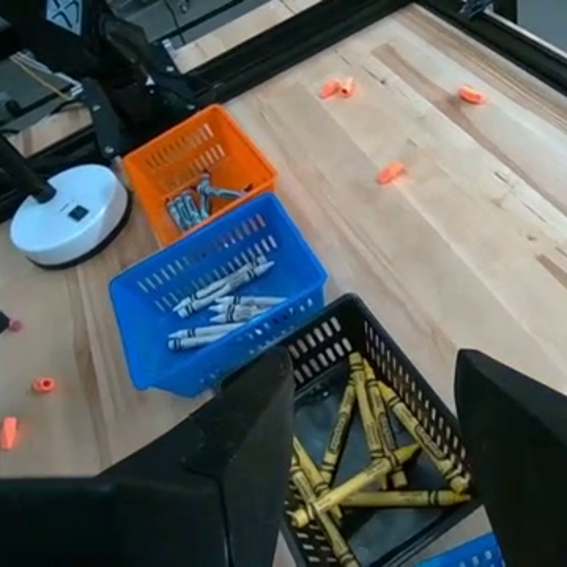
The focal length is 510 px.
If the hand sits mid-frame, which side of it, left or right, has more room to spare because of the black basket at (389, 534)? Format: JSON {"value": "left"}
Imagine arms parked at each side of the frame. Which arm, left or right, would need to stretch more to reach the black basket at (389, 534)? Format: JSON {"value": "left"}
